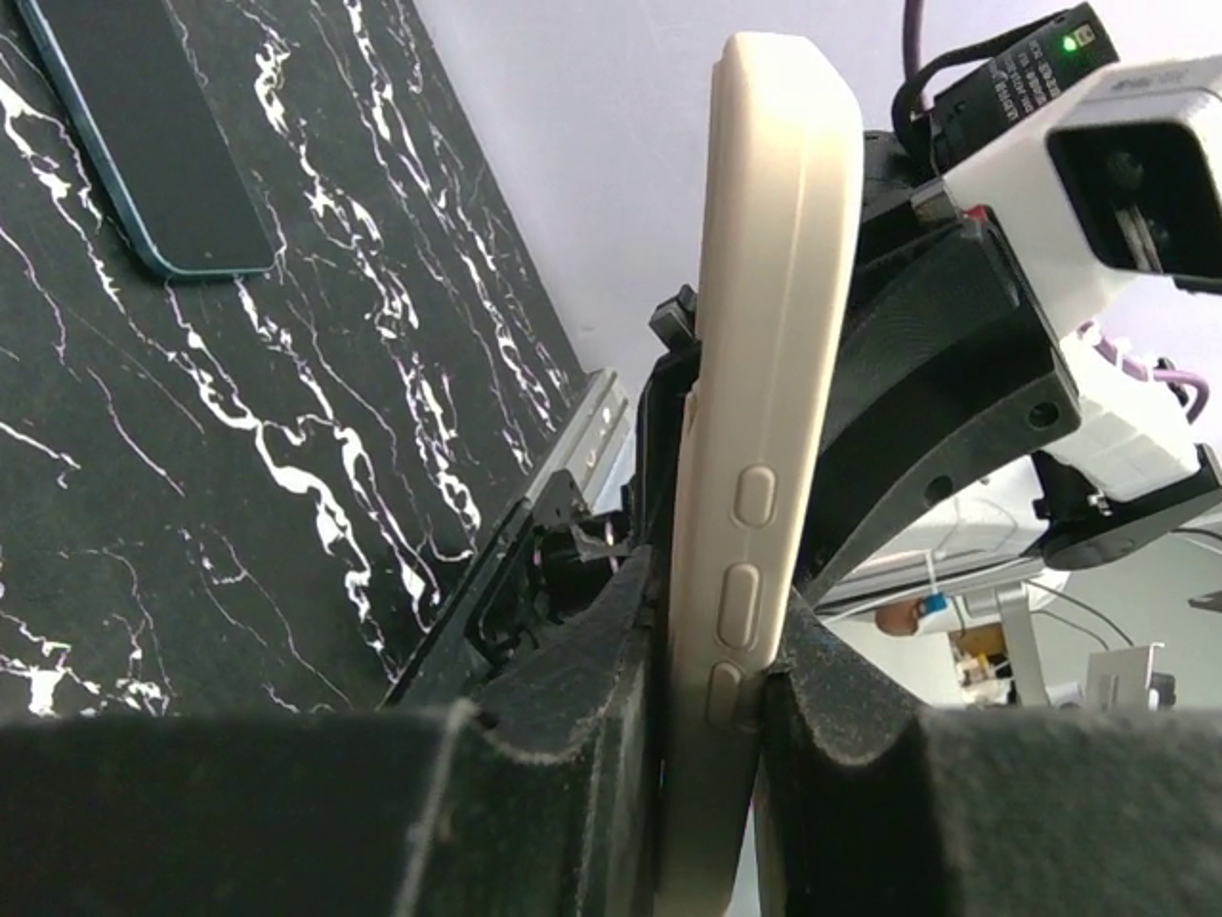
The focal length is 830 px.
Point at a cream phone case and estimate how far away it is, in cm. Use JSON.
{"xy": [785, 119], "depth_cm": 6.8}
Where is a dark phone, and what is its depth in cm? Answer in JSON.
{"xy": [123, 75], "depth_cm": 32.6}
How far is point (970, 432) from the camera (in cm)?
21.0
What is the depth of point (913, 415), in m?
0.22
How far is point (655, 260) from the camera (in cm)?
72.6
